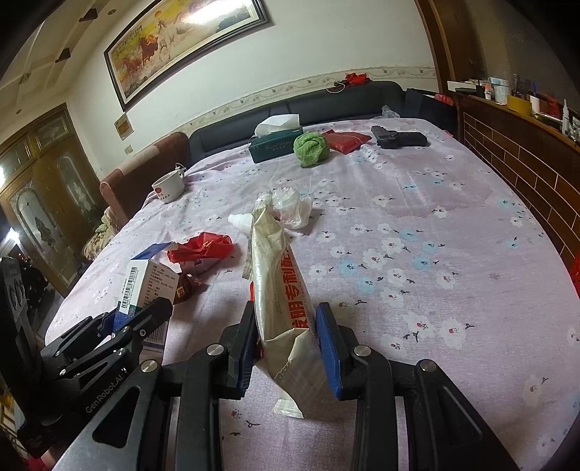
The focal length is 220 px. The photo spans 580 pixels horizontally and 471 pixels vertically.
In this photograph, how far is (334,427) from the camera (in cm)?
10.7

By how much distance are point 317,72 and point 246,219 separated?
5.582ft

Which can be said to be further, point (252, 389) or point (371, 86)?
point (371, 86)

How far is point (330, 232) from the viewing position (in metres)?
0.255

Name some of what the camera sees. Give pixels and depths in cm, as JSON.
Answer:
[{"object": "cream-and-red foil pouch", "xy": [278, 286], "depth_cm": 10.2}]

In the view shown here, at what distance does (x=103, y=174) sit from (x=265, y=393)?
393.0cm

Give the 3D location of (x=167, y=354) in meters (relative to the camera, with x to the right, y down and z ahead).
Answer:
(-0.119, 0.105, 0.183)

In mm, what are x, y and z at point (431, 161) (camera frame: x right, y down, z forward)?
(265, -162, 319)

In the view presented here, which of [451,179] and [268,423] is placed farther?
[451,179]

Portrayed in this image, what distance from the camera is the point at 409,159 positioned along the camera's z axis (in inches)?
13.36

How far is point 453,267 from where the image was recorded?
16.4 cm

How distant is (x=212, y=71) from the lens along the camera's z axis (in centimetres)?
139.8

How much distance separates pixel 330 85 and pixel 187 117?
4.526 ft

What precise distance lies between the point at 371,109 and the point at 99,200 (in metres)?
3.708

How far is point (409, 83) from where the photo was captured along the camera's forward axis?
44.22 inches

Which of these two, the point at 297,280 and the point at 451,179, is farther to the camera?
the point at 451,179

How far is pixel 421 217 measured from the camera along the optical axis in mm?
225

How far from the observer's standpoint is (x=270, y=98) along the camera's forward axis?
1521 mm
